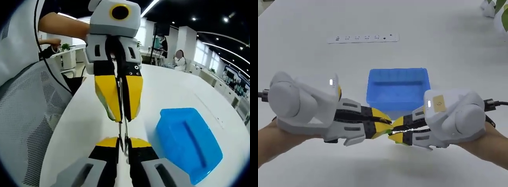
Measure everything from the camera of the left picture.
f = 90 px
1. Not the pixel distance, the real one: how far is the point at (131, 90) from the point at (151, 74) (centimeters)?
It's about 48.6 cm.
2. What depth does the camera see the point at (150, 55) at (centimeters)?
Depth: 203.2 cm.
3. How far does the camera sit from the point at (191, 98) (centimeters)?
Its depth is about 33.6 cm.
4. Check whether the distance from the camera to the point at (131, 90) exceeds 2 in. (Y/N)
Y.
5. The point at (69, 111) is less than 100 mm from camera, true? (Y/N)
N.
